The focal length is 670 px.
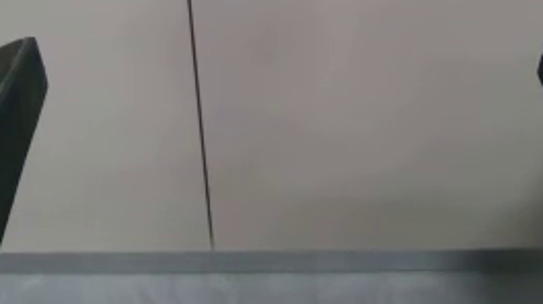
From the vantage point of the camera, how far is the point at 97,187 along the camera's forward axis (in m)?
0.70

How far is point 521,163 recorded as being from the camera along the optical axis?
2.286 feet

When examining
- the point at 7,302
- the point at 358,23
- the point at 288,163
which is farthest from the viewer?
the point at 7,302

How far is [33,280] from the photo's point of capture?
851 mm

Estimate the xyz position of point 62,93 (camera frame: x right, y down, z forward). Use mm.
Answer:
(-192, -54, 606)

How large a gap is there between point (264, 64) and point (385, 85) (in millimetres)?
115

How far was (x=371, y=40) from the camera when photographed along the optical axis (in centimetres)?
58.0

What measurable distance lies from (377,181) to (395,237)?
0.322 feet

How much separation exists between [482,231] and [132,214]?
0.39 meters

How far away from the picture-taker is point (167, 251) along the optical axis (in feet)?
2.54

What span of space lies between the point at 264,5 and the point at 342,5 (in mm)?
65

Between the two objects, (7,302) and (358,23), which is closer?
(358,23)

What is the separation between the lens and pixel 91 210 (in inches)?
28.42

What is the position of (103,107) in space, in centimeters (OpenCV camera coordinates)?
(-15.7, -4.2, 62.1)

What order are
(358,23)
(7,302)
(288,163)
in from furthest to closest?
(7,302) → (288,163) → (358,23)

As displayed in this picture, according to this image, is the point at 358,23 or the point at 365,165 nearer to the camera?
the point at 358,23

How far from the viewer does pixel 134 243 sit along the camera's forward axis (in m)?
0.76

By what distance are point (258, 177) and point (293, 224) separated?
0.09 meters

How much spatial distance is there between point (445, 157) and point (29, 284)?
1.744 ft

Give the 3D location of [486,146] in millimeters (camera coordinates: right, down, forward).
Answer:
(214, -6, 678)

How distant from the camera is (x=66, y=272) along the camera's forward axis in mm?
852

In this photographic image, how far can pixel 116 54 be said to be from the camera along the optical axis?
0.58 meters
